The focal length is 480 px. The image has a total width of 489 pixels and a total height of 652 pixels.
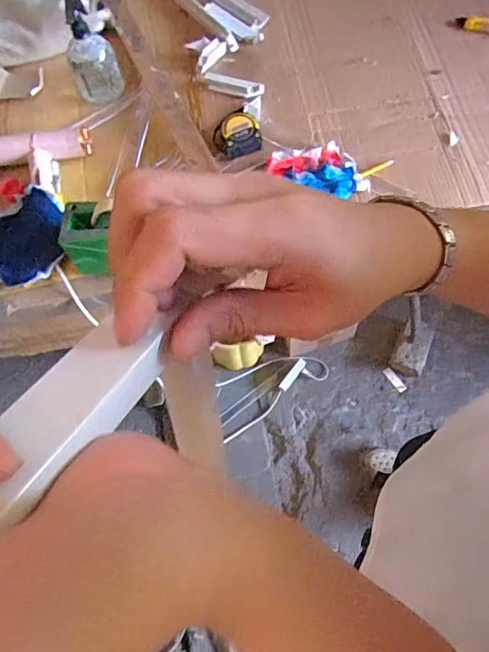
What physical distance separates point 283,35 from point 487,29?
405 millimetres

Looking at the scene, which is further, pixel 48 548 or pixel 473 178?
pixel 473 178

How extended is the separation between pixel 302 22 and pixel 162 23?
0.294 m

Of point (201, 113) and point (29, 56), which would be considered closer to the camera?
point (201, 113)

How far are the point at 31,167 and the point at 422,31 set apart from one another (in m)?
0.773

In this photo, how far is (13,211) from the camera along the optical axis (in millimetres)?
828

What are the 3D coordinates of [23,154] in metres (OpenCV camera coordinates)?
(-0.384, -0.300, 0.870)

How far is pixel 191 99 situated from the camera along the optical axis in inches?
36.34

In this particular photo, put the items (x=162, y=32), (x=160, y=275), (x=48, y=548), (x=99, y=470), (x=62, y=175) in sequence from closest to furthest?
(x=48, y=548) → (x=99, y=470) → (x=160, y=275) → (x=62, y=175) → (x=162, y=32)

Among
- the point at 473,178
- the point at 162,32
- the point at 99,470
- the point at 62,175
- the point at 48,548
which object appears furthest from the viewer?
the point at 162,32

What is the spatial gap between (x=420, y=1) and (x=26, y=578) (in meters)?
1.367

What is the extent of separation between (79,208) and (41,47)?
50.0cm

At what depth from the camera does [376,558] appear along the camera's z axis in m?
0.470

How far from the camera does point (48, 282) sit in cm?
78.7

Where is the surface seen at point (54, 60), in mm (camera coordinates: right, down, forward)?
(-377, -531, 990)

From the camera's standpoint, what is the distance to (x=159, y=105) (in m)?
0.899

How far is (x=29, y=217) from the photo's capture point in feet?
2.654

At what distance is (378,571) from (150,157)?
2.485 ft

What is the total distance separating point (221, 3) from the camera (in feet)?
3.308

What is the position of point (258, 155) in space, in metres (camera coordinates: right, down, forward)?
(0.026, -0.298, 0.838)

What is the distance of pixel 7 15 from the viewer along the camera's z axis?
1.011 m

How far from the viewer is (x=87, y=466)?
14.3cm

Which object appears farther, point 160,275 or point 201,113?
point 201,113
